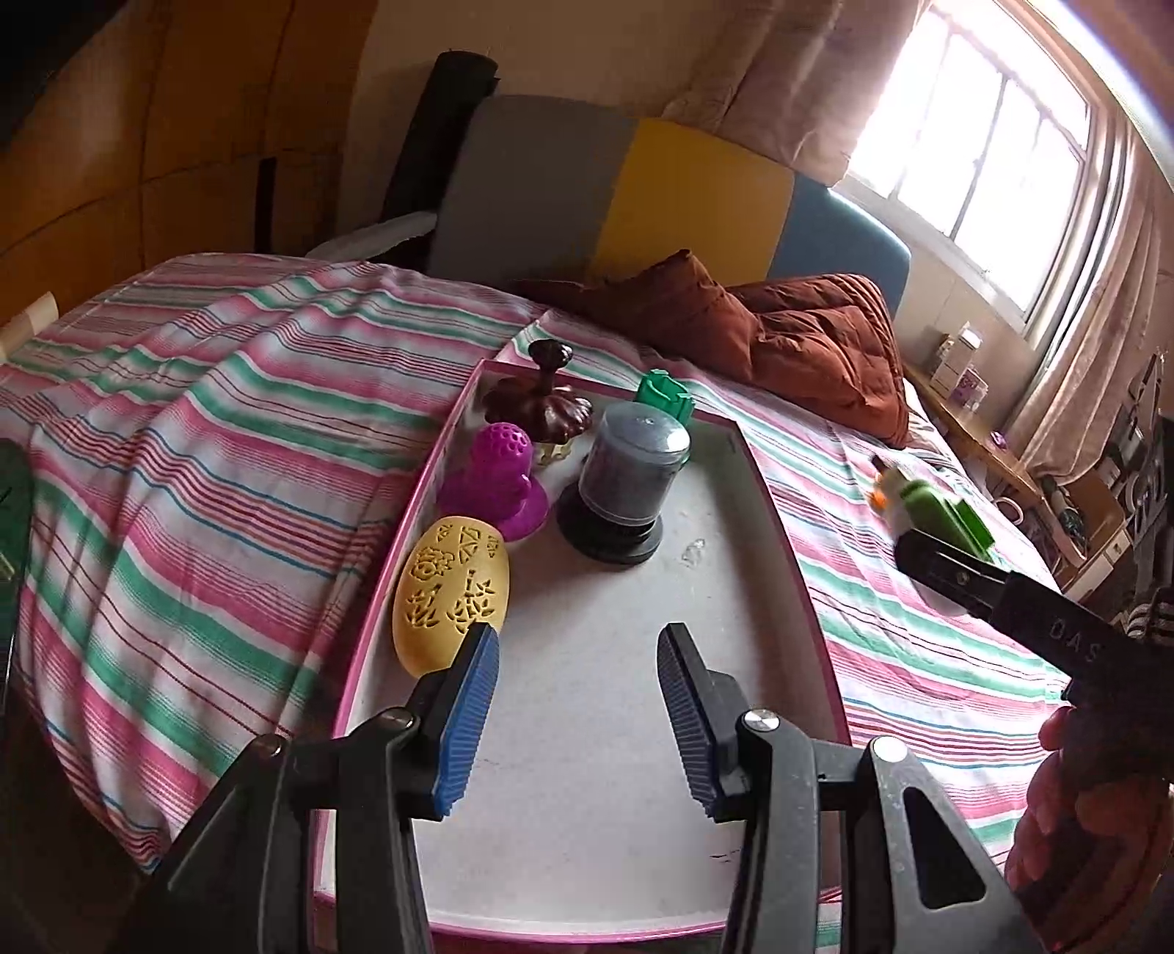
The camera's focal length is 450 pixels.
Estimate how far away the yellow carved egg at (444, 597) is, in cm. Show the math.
Real span ≈ 4.2 cm
Opposite edges: (395, 590), (506, 607)
Span in the image = √((506 − 395)² + (607 − 590)²) = 112 px
Distance from the camera = focal length × real span / span in the image = 450 × 4.2 / 112 = 16.9 cm
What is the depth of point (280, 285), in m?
0.360
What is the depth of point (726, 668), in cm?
19.4
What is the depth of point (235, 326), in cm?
30.6
